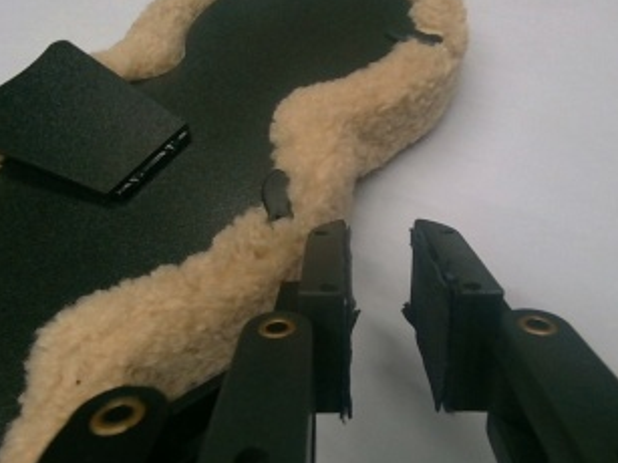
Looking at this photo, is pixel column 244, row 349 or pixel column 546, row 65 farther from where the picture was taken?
That would be pixel column 546, row 65.
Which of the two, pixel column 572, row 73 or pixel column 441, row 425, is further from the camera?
Farther: pixel column 572, row 73
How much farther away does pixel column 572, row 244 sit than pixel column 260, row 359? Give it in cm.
Pixel column 572, row 244 sits 7.0 centimetres further back.
